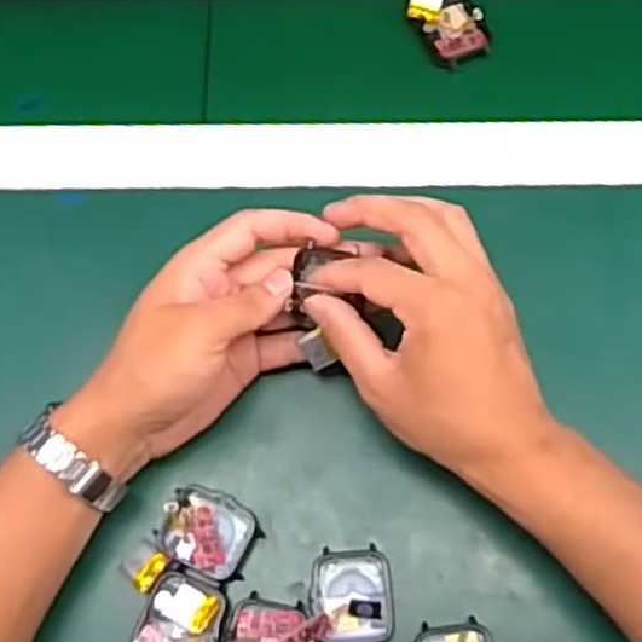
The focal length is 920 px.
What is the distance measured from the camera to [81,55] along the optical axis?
1.870 ft

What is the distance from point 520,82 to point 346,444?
0.907ft

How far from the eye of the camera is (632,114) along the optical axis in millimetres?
584

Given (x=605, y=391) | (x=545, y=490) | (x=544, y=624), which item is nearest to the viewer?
(x=545, y=490)

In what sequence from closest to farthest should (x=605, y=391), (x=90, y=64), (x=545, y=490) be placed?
(x=545, y=490), (x=605, y=391), (x=90, y=64)

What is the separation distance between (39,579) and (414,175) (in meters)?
0.294

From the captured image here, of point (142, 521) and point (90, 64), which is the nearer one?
point (142, 521)

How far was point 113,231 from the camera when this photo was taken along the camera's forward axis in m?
0.520

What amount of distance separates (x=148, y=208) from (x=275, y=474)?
16.9cm

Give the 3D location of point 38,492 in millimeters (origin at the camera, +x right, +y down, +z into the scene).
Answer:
(-126, 77, 416)

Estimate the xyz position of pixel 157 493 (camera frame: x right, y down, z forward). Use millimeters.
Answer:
(-82, 87, 466)

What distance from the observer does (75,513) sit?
42.6cm

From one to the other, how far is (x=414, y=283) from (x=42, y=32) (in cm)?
31.7

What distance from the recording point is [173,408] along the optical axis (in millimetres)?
422

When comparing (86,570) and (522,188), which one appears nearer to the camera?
(86,570)

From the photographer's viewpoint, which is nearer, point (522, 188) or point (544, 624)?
point (544, 624)

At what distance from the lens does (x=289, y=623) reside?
17.31 inches

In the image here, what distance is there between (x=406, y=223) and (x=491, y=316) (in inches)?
2.30

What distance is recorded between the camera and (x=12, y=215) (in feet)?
1.712

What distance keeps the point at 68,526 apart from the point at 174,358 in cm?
9.2

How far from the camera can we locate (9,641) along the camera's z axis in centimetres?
41.2

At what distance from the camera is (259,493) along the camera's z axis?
467 millimetres

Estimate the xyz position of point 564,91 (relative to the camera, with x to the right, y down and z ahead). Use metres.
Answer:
(0.156, -0.148, 0.593)
